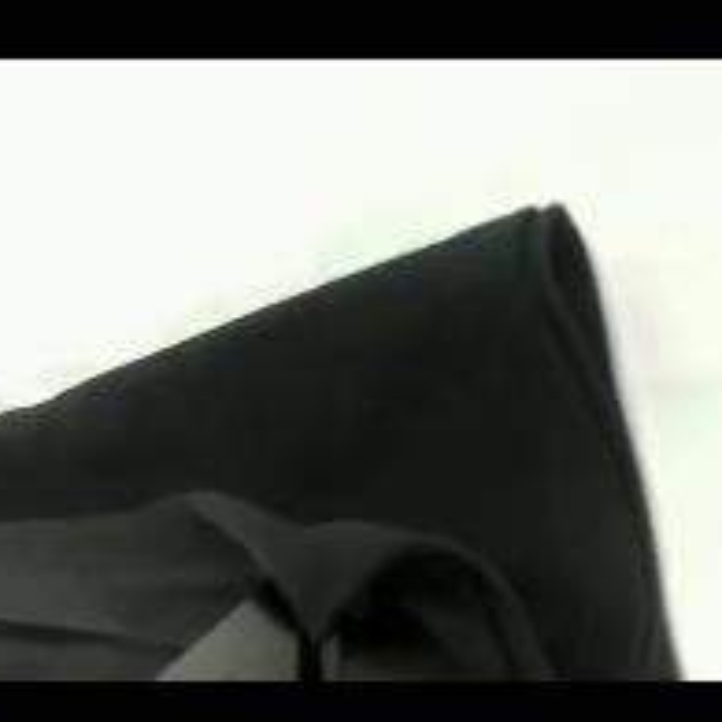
Query: Which of these is closer to the viewer: the spot at pixel (720, 179) or the spot at pixel (453, 416)?
Options: the spot at pixel (453, 416) | the spot at pixel (720, 179)
Result: the spot at pixel (720, 179)
Query: Give me the depth of the spot at pixel (586, 479).
Options: 0.186 m | 0.089 m
Result: 0.186 m
Query: From this vantage point, how far off is the spot at pixel (431, 138)?
Options: 0.118 m | 0.199 m
Result: 0.199 m
Query: The spot at pixel (679, 279) closer than the spot at pixel (127, 279)?
Options: No | Yes
Result: Yes
Query: Let me check the distance from the spot at pixel (127, 279) to the spot at pixel (431, 138).
Options: 0.128 m | 0.070 m | 0.432 m | 0.235 m
Result: 0.128 m
Query: Please determine how far apart the spot at pixel (690, 657) and the spot at pixel (453, 416) are.
Options: 0.136 m | 0.073 m | 0.039 m
Result: 0.073 m
